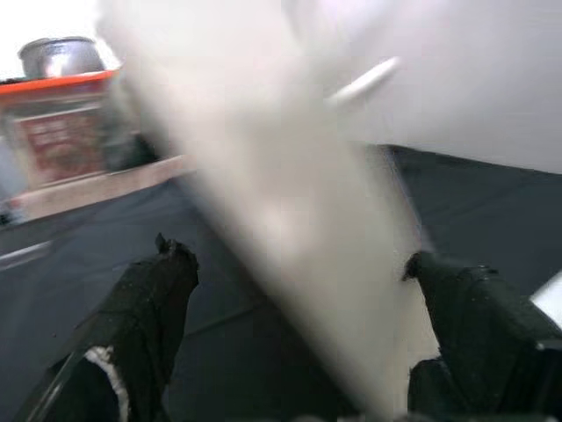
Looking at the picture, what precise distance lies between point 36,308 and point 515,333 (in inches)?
14.40

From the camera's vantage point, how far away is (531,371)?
6.1cm

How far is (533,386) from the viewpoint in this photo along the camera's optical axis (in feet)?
0.20

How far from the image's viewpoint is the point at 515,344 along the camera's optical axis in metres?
0.06

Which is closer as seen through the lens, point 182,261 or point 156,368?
point 156,368

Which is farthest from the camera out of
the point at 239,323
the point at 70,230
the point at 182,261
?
the point at 70,230

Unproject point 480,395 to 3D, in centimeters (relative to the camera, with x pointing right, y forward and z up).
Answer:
(3.9, 7.3, -3.7)

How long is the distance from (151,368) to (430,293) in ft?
0.23

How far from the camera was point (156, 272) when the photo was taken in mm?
82

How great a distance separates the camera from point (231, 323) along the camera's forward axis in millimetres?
256

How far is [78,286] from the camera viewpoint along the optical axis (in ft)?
1.10

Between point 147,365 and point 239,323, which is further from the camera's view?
point 239,323

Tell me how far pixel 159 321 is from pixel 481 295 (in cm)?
6.7

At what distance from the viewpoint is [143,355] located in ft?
0.22

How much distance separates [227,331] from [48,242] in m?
0.33

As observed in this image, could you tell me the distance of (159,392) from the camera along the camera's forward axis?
74 millimetres

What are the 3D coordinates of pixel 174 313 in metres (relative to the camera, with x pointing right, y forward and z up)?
(-0.027, 0.086, -0.024)

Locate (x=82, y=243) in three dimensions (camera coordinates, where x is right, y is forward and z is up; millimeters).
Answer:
(-246, 431, -38)

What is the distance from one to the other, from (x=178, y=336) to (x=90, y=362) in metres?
0.03

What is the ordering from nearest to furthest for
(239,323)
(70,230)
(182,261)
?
(182,261) < (239,323) < (70,230)

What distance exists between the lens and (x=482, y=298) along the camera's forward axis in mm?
73
